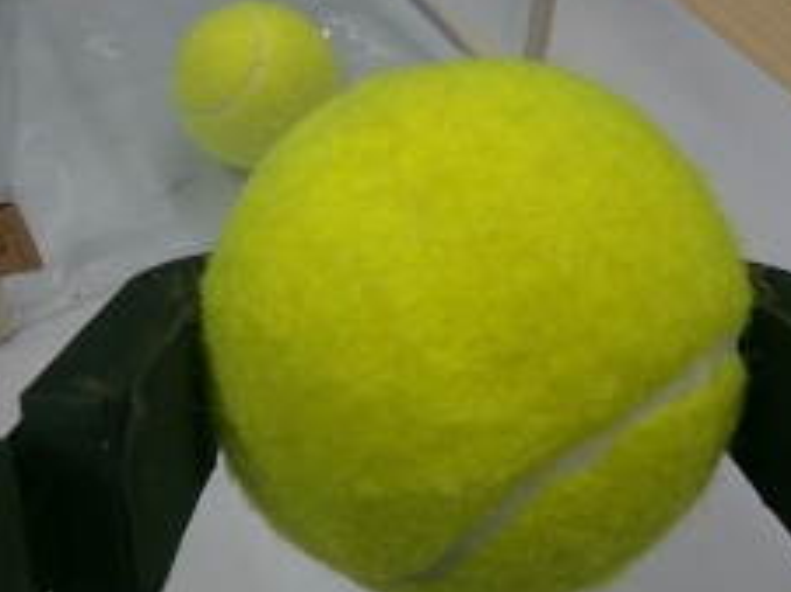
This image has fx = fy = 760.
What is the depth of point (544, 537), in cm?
7.4
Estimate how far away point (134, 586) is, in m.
0.070
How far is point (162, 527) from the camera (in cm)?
7.6
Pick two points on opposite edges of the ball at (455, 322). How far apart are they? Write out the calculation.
True span ≈ 5.9 cm
Opposite edges: (232, 211), (717, 454)
Apparent span = √((717 - 232)² + (454 - 211)²) = 542 px
